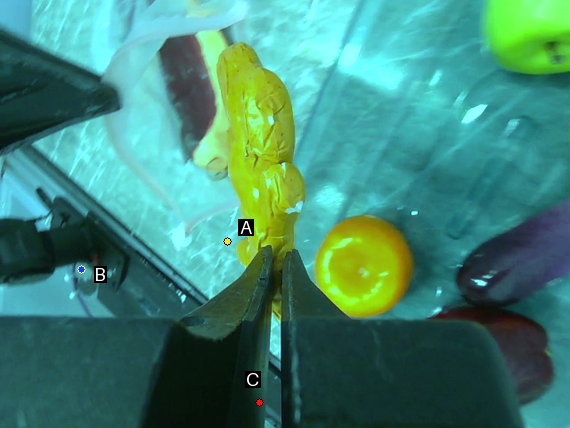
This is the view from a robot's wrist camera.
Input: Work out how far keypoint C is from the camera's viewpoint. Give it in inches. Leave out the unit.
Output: 3.1
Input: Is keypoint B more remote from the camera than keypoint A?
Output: Yes.
